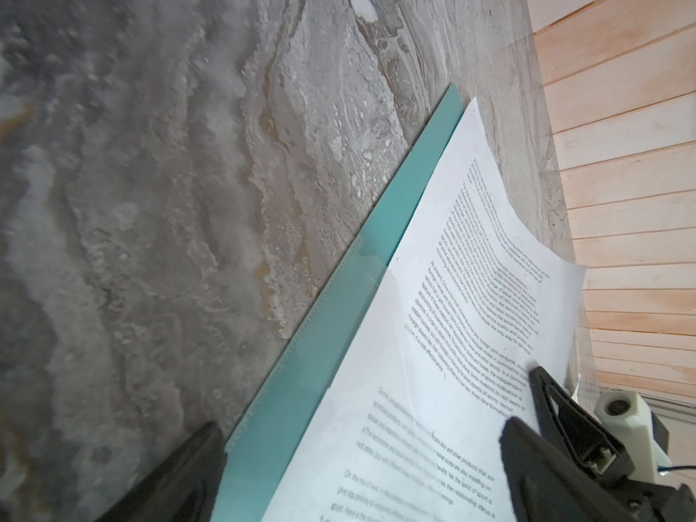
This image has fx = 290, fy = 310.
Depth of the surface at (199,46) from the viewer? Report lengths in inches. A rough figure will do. 4 in
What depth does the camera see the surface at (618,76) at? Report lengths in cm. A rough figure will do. 37 cm
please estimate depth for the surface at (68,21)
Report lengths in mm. 78 mm
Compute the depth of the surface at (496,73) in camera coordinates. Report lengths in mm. 272 mm
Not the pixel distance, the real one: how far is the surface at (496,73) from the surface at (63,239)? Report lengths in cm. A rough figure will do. 33 cm
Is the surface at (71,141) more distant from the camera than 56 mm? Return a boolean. True
